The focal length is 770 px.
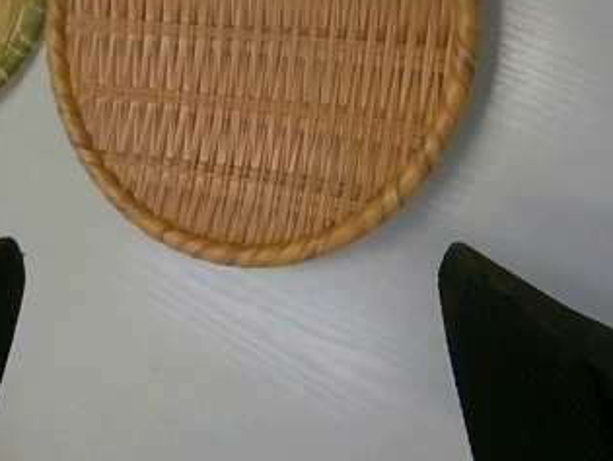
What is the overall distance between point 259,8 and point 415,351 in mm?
140

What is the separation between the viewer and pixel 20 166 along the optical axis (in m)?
0.351

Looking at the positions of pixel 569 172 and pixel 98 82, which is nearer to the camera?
pixel 569 172

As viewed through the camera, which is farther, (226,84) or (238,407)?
(238,407)

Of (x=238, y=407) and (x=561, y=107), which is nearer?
(x=561, y=107)

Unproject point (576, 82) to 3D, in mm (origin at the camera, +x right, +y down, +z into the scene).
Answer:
(89, -49, 254)

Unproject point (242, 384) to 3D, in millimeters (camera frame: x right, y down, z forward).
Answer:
(-27, 63, 323)

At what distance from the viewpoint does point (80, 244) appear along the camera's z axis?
34.3cm

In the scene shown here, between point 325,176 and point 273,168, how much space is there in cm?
2.2

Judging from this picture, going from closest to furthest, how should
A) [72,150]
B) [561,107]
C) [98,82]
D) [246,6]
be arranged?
[561,107], [246,6], [98,82], [72,150]

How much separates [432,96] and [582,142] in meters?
0.052

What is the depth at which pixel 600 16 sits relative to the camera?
0.248 metres

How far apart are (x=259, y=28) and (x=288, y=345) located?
0.125 meters

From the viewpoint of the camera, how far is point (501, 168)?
268 millimetres

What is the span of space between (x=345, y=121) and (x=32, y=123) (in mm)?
160

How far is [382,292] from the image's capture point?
29.2 centimetres

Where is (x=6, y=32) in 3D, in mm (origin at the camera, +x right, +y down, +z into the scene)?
(-132, -87, 323)

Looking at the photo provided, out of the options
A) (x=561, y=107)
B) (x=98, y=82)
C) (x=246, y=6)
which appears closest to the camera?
(x=561, y=107)

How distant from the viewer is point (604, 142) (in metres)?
0.254

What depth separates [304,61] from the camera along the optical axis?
10.88 inches

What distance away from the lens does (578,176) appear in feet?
0.850

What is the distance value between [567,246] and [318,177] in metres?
0.088

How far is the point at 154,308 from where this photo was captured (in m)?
0.333
